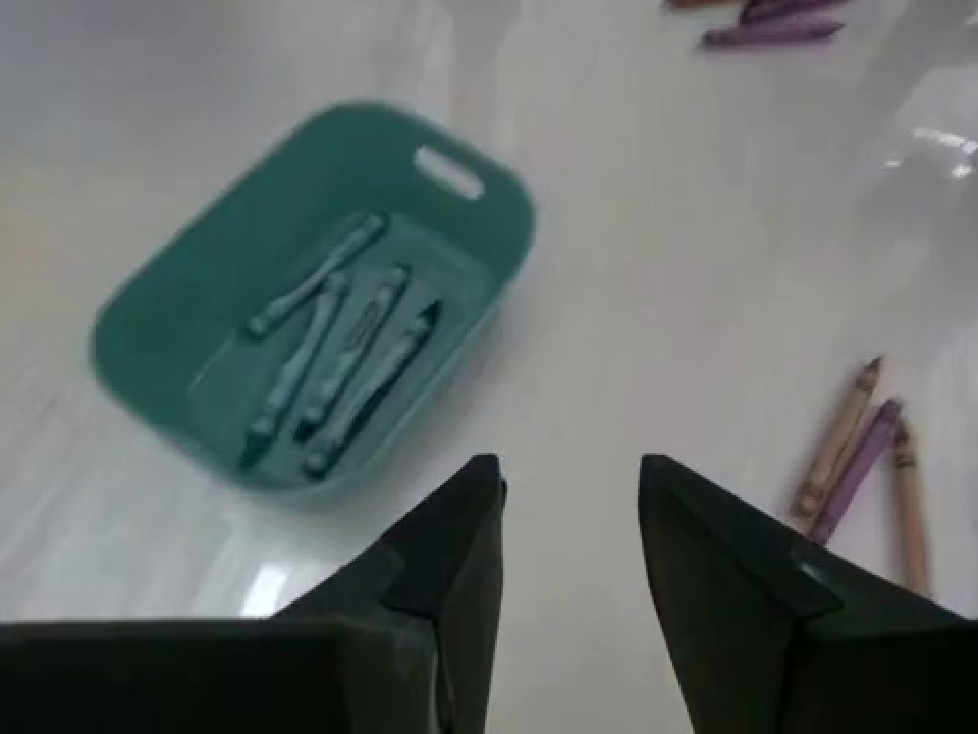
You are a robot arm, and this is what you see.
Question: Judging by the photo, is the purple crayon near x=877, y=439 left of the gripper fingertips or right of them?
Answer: Right.

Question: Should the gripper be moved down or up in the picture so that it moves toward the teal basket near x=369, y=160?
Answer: Up.

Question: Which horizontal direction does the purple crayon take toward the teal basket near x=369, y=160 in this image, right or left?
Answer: Left.

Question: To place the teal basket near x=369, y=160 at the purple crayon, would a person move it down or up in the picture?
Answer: Down.

